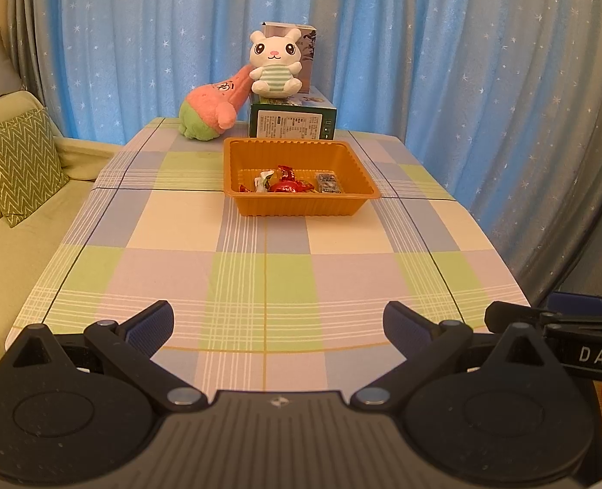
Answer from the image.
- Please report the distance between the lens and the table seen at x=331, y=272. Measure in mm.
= 484
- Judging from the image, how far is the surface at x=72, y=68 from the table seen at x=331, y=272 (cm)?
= 141
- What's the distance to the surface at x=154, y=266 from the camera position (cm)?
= 44
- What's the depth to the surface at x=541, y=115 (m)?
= 0.87
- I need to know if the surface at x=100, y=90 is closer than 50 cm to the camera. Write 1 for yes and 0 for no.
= 0
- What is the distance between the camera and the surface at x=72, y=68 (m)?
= 0.99
